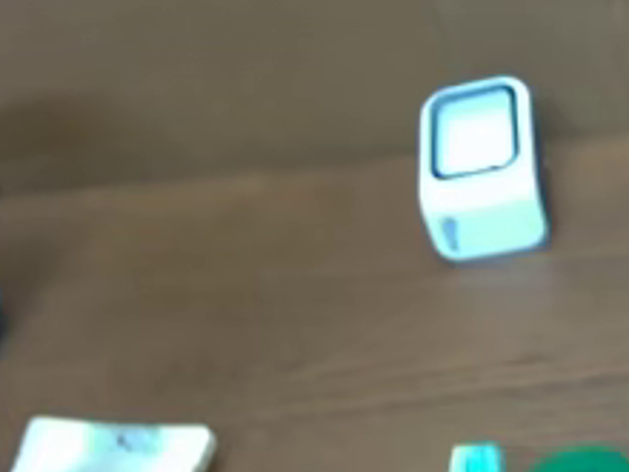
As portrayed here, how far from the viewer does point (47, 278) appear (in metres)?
0.96

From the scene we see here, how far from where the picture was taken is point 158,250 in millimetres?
923

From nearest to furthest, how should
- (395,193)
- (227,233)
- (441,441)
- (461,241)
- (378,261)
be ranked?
(441,441) < (461,241) < (378,261) < (395,193) < (227,233)

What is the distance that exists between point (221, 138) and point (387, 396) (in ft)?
1.38

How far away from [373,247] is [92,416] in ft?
0.83

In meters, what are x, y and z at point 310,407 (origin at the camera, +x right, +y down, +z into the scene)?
(0.000, 0.121, 0.666)

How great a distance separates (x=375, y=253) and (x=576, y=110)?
0.21 metres

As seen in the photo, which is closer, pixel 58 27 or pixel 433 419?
pixel 433 419

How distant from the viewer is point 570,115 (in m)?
0.78

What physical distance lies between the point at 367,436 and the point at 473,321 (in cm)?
11.3

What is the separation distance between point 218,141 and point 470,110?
1.120ft

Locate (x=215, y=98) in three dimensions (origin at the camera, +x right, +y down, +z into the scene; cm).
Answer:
(-9.1, -13.5, 94.6)

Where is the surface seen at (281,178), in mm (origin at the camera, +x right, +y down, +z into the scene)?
(-27, -56, 933)

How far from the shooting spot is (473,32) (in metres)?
0.77

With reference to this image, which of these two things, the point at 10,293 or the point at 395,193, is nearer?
the point at 395,193

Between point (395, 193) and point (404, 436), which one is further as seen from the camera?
point (395, 193)

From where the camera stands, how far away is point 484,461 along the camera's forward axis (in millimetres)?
501

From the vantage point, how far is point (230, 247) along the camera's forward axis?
871 mm

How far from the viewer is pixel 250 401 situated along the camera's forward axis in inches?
27.50

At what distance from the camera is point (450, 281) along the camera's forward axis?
2.322 feet

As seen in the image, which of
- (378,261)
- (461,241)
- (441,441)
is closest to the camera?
(441,441)

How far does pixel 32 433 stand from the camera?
722mm

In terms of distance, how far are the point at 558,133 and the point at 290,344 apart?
0.30m
